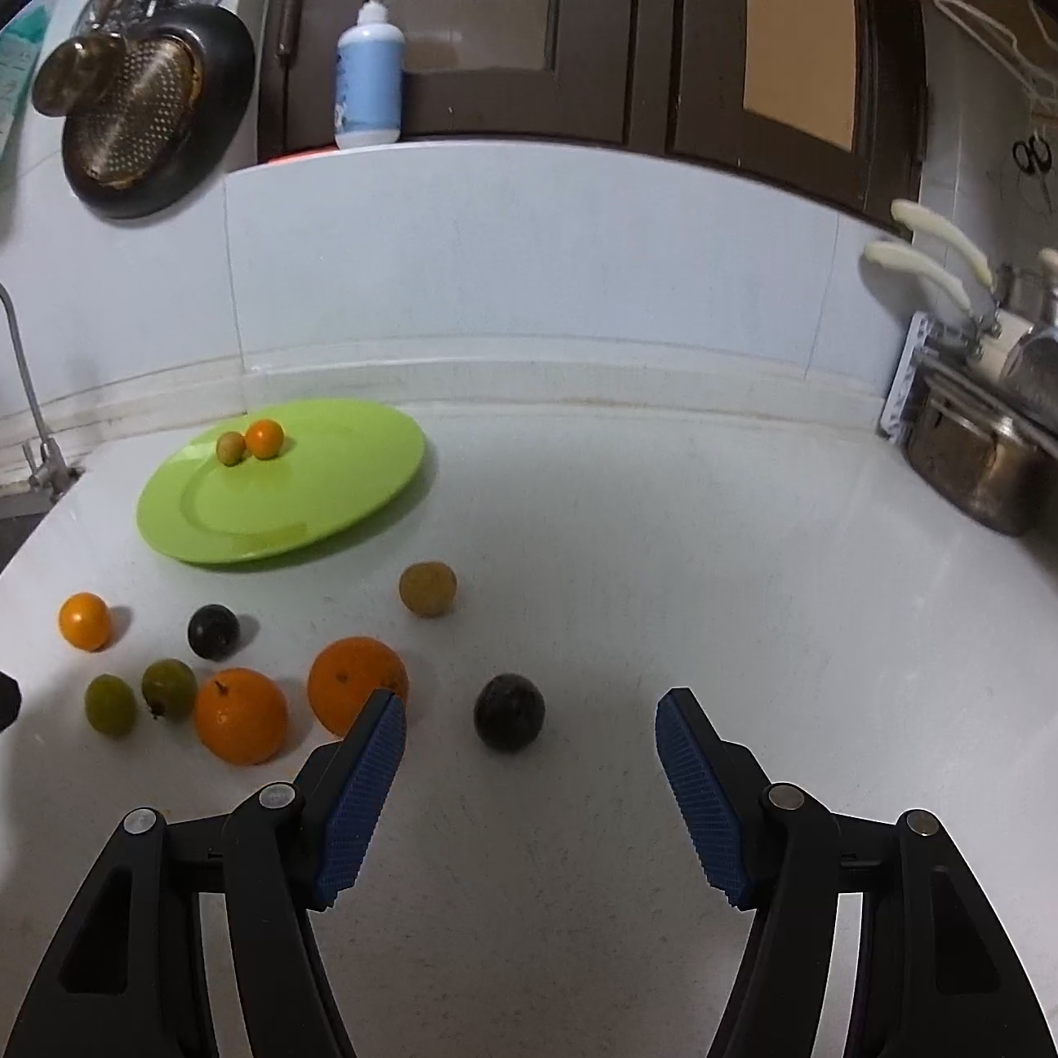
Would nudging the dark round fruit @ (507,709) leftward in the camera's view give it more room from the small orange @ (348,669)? no
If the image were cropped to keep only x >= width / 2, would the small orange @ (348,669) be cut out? yes
